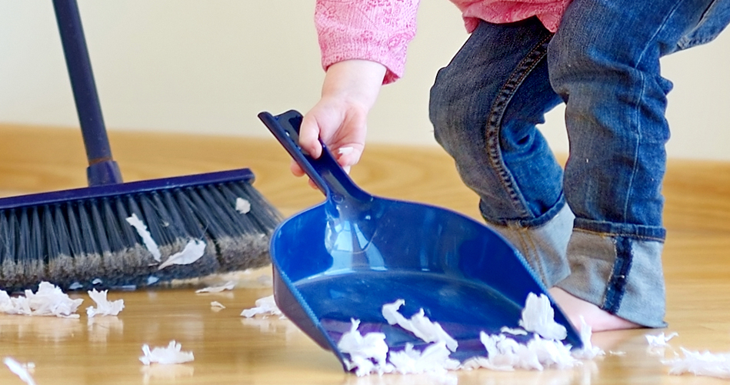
Between the rolled denim cuff at (618, 276) and the blue dustpan at (392, 263), what's the distance (meters)? Tell me briefly.
Roughly 0.209m.
Distance of the rolled denim cuff at (618, 276) from the lens (meters)? Answer in a sentence.
I'd estimate 1.187m.
Say the depth of the blue dustpan at (392, 263). I need it in meters. Answer in a sentence.
The blue dustpan at (392, 263) sits about 1.161m away.
Estimate the physical length of the rolled denim cuff at (618, 276) from the picture. I need it in meters. Answer in a sentence.
I'd say 0.106m.
